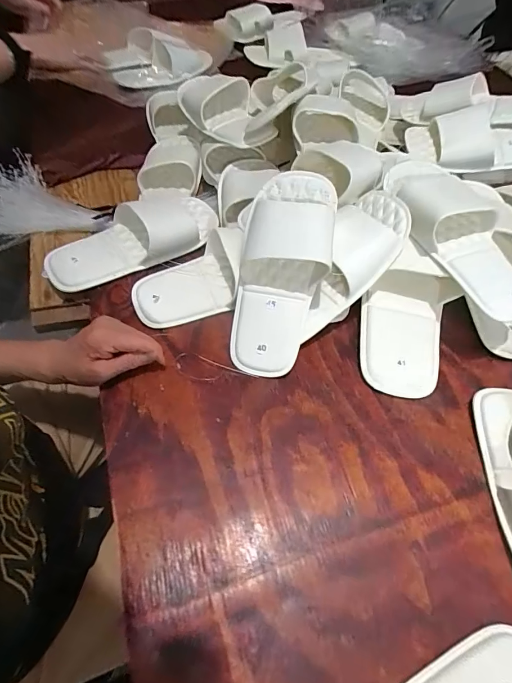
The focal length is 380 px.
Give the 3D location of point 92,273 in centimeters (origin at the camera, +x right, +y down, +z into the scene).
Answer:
(-21.5, -9.0, 50.1)

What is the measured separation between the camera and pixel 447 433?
16.21 inches

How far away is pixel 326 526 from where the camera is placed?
35.2cm

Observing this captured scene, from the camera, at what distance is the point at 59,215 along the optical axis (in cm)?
57.5

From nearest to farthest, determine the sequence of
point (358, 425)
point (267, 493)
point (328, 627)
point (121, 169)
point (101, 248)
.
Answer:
point (328, 627)
point (267, 493)
point (358, 425)
point (101, 248)
point (121, 169)

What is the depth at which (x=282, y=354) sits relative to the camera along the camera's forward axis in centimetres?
43.1

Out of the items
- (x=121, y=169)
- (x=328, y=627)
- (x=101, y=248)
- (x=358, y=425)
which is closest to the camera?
(x=328, y=627)

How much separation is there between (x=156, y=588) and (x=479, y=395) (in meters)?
0.378

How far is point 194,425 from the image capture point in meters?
0.399

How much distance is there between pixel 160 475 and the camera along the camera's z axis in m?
0.371

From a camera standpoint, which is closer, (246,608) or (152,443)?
(246,608)

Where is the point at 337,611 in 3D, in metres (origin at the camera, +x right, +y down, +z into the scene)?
(0.068, 0.225, 0.318)

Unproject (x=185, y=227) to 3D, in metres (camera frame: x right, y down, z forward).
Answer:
(-0.093, -0.151, 0.505)

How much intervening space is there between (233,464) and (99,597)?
0.220 m

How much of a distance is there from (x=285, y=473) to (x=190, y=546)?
10.9cm

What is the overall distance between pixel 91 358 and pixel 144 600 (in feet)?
0.746

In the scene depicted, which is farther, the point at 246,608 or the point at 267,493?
the point at 267,493

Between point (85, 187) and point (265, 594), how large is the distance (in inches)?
25.26

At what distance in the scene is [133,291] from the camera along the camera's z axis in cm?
47.9

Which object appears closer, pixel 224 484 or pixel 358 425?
pixel 224 484

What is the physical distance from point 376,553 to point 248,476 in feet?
0.436

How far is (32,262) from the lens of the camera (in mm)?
533

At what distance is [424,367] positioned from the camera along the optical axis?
17.56 inches
